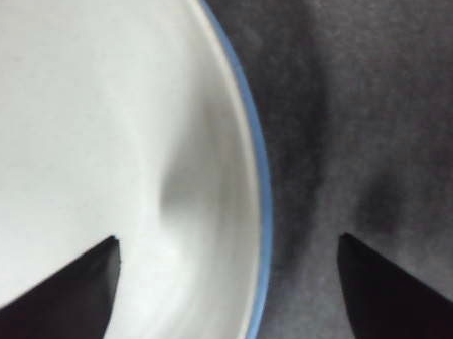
- alignment offset from the gripper's centerline to the white plate at (49,103): left 6.5 centimeters, up 2.6 centimeters
